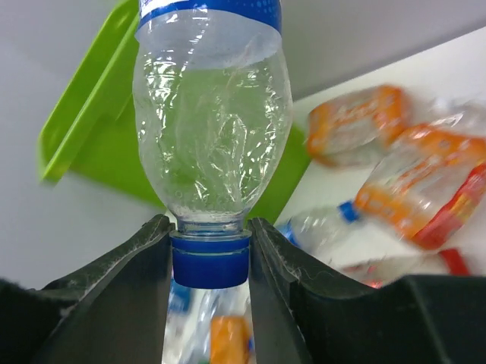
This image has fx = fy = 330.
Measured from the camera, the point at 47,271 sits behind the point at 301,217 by 19.4 cm.
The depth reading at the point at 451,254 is 36.1 cm.
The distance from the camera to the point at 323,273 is 8.3 cm.
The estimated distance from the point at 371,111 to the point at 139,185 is 33.9 cm.
